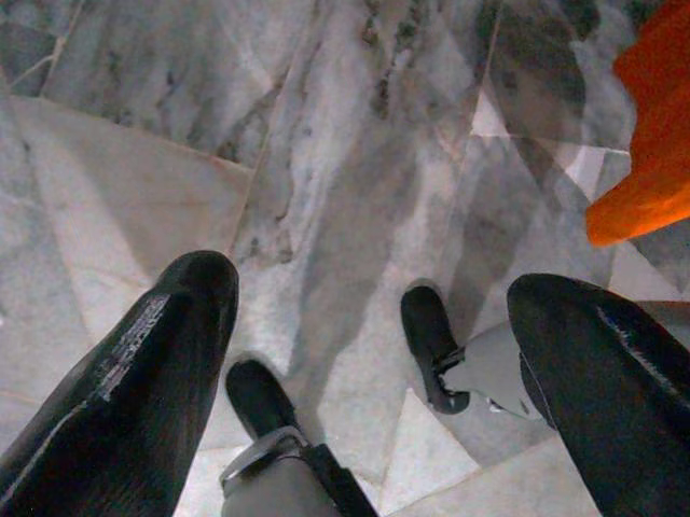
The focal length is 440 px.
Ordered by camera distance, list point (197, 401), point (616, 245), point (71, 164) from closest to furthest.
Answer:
point (197, 401), point (71, 164), point (616, 245)

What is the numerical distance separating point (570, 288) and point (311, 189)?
580mm

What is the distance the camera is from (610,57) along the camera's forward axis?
0.771 m

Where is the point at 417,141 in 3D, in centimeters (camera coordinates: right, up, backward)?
(10.5, 18.1, -68.1)

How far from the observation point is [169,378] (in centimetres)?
6.5

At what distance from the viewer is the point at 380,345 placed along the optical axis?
64.6 cm

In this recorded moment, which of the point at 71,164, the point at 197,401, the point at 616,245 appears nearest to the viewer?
the point at 197,401

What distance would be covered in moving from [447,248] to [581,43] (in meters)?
0.446

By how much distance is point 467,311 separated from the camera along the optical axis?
67.7 centimetres

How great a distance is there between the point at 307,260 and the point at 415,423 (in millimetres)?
288

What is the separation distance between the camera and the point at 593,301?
7.9 centimetres

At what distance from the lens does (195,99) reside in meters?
0.633

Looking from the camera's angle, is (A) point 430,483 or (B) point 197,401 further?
(A) point 430,483

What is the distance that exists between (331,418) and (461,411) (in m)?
0.188

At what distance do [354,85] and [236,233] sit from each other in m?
0.288

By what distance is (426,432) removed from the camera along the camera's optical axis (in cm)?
64.7

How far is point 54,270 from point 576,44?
2.915ft

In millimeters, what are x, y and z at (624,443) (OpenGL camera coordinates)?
(41, -28, -66)

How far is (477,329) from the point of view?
67.8 centimetres

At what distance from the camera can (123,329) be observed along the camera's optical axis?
2.61 inches

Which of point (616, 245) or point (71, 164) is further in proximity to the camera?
point (616, 245)

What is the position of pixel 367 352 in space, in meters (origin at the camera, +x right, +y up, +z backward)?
(0.025, -0.137, -0.641)

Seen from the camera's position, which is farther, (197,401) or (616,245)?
(616,245)
